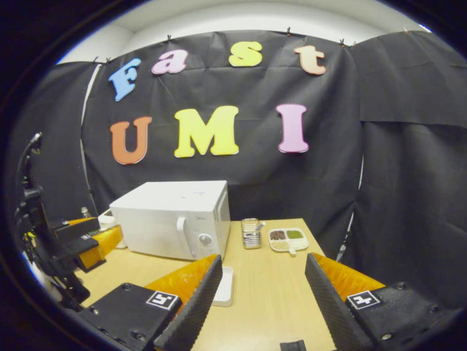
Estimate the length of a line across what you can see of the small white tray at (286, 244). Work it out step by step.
Physical size ~ 15.9 cm
Edges: (269, 242), (308, 240)
Apparent size = sqrt((308 - 269)**2 + (242 - 240)**2) = 39 px
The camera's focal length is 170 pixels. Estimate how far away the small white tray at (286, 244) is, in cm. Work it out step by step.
Distance = focal length * physical size / apparent size = 170 * 15.9 / 39 = 69.3 cm
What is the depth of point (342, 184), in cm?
96.5
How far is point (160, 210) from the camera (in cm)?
46.4
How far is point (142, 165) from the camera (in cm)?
84.4
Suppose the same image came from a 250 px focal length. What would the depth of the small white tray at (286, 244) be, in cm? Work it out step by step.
Distance = focal length * physical size / apparent size = 250 * 15.9 / 39 = 101.9 cm
